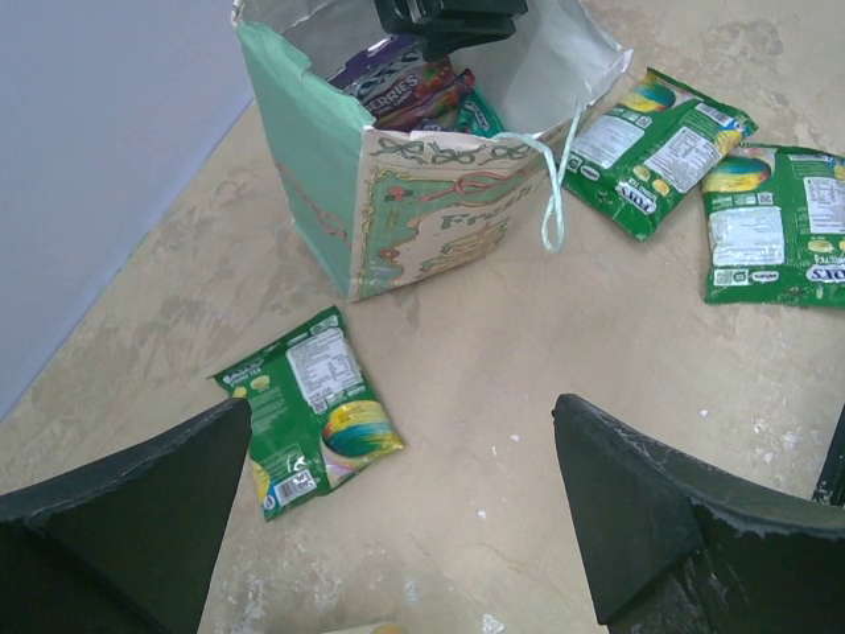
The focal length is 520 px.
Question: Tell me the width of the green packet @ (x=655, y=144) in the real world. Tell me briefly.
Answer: roughly 16.3 centimeters

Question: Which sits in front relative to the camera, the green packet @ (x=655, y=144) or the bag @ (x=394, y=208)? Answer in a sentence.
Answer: It's the bag.

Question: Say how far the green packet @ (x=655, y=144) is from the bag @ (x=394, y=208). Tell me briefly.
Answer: About 30.7 centimeters.

